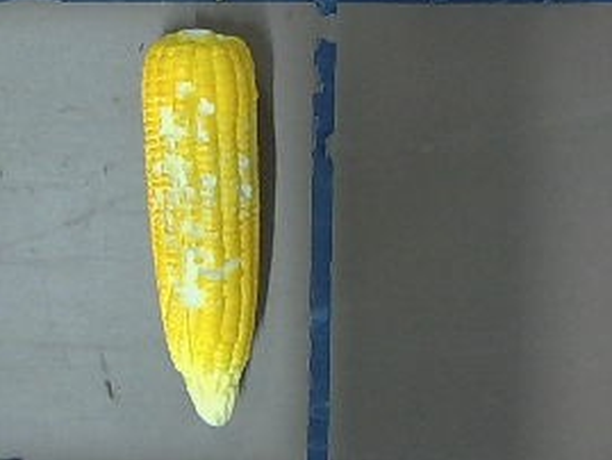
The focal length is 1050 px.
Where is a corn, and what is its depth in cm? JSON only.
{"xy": [199, 92], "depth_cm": 44.7}
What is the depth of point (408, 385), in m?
0.515
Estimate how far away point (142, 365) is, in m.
0.514
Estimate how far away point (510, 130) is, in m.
0.492
